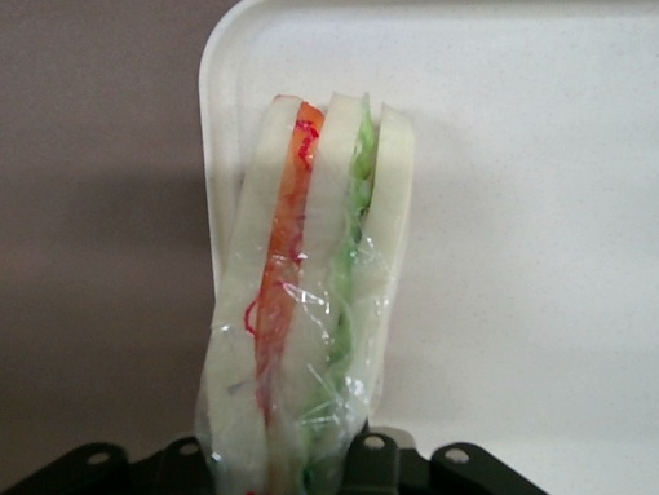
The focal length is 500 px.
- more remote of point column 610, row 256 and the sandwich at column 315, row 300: Point column 610, row 256
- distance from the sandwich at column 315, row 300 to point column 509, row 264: 9.8 cm
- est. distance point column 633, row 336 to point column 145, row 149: 21.5 cm
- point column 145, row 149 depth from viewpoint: 20.8 cm
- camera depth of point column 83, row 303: 22.9 cm
